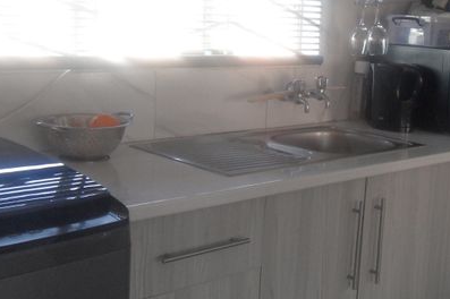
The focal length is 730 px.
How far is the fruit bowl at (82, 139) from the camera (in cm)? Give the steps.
Opposite edges: (34, 124), (130, 124)
Physical size ≈ 24.7 cm
Size in pixels = 130 - 34 = 96 px
Depth = focal length · physical size / size in pixels = 730 · 24.7 / 96 = 187.8 cm
